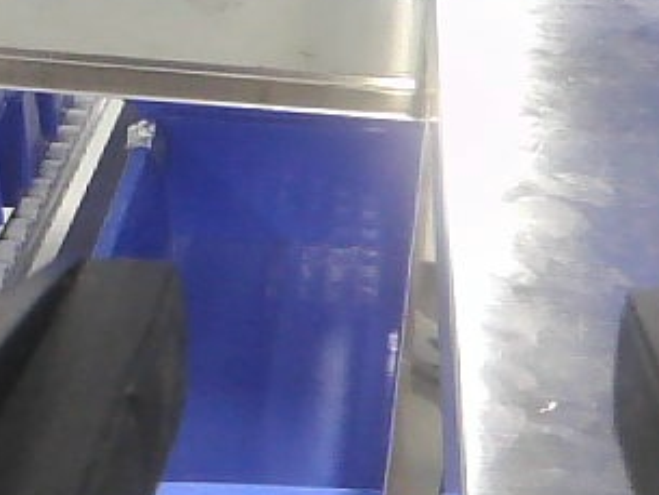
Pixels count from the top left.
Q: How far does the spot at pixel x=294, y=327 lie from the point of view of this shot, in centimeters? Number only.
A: 119.4
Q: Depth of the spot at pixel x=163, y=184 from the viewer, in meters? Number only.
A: 1.255
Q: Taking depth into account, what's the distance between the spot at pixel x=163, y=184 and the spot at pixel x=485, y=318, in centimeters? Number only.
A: 94.6
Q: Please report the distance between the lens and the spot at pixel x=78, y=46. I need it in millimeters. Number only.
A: 645
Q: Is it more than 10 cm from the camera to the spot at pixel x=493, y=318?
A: yes
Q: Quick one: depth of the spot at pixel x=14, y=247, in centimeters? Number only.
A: 121.2
